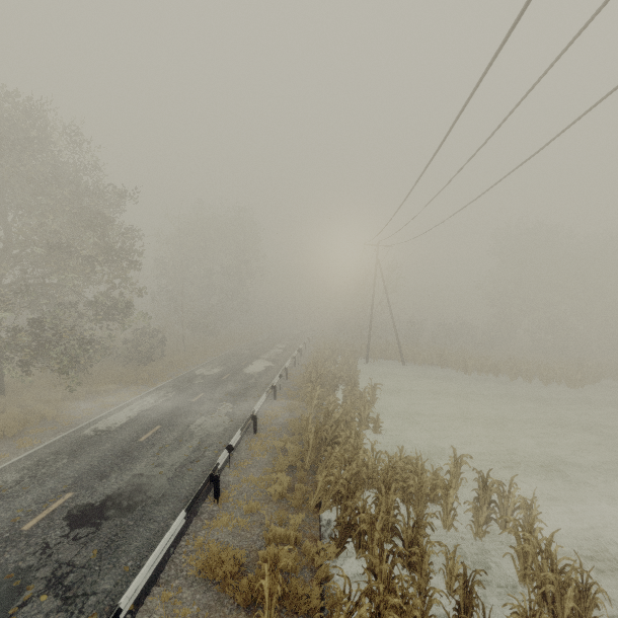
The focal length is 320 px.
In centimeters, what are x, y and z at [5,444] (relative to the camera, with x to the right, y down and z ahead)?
(-1228, 549, 1335)

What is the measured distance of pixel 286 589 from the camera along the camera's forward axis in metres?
6.36

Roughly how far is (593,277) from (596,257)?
4734 millimetres

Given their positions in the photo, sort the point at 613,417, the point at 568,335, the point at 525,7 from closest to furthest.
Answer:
the point at 525,7, the point at 613,417, the point at 568,335

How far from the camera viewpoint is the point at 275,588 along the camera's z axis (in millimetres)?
5974

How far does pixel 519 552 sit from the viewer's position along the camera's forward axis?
25.1 feet

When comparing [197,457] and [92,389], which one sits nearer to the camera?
[197,457]

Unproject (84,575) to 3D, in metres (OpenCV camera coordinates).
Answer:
(-4.79, 5.71, 7.03)

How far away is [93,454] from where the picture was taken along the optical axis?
12141mm

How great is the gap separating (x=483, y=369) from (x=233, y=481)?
84.7 feet

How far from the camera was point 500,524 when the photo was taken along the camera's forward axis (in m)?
9.36

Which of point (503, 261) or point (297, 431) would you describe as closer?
point (297, 431)

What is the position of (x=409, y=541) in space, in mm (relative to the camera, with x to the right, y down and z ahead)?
(2367, 5460, 7593)

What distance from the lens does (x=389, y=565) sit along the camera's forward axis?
21.3 ft

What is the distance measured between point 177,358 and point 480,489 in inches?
1045

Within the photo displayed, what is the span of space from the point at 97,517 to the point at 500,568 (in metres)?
10.7

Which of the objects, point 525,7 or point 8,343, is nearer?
point 525,7

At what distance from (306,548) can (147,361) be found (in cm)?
2332

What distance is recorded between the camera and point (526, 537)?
7.20 metres

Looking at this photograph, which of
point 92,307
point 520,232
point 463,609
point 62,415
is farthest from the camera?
point 520,232

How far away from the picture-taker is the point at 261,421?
1637 centimetres

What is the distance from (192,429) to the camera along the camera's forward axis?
14676mm
